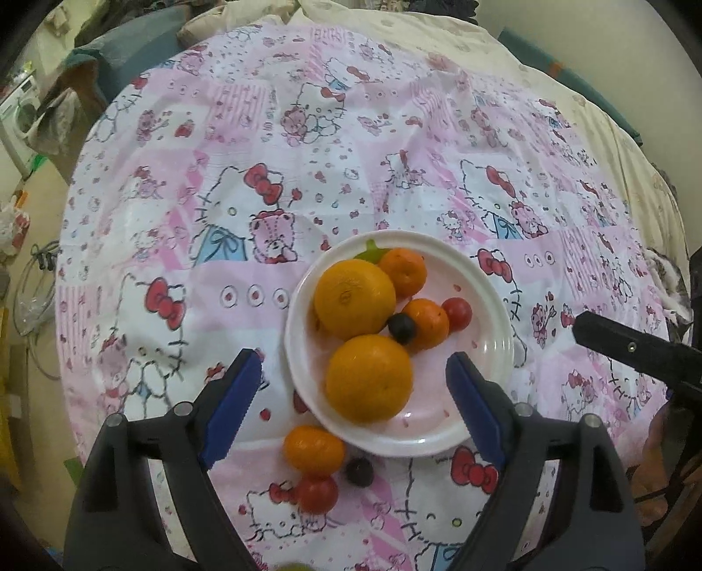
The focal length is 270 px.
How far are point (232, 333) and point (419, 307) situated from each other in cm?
14.6

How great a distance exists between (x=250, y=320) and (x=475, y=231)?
25.4 cm

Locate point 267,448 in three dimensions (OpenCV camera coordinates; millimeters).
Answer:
(-64, 125, 169)

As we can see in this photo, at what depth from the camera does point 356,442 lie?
0.542 feet

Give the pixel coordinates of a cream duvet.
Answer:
(614,145)

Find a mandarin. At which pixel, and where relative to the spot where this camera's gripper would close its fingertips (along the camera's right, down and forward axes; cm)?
(314, 449), offset (-2.5, 7.5, 2.2)

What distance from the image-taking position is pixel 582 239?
0.994 feet

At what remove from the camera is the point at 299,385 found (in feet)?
0.590

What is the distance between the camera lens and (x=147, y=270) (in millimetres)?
187

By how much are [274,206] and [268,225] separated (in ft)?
0.077

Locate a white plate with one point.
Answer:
(492,374)

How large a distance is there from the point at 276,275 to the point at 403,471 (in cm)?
19.8

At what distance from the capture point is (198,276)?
202 mm

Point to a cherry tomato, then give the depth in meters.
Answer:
[457,313], 0.225 meters

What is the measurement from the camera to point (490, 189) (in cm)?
32.5

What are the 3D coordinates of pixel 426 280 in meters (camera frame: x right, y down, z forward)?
(0.072, -0.001, 0.256)

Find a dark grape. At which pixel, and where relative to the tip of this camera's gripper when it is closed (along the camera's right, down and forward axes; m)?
[360, 471], offset (0.006, 0.105, 0.034)

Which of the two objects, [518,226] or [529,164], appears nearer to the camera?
[518,226]

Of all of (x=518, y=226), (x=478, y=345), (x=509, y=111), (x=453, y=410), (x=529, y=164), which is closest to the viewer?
(x=453, y=410)

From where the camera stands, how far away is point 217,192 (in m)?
0.248

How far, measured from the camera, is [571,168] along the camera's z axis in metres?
0.423

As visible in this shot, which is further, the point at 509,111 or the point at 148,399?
the point at 509,111

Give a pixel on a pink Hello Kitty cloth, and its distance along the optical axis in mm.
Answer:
[307, 154], 292 mm
